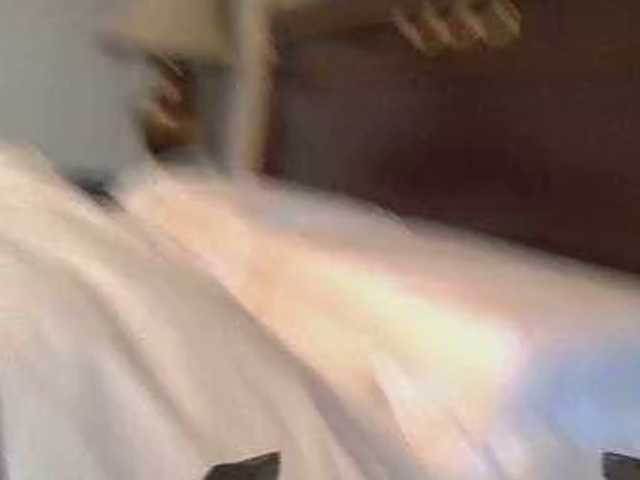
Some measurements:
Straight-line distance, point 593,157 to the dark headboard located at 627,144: 7 cm.
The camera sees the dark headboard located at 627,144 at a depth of 102 cm.
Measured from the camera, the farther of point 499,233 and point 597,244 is point 499,233.
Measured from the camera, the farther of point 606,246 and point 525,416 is point 606,246.
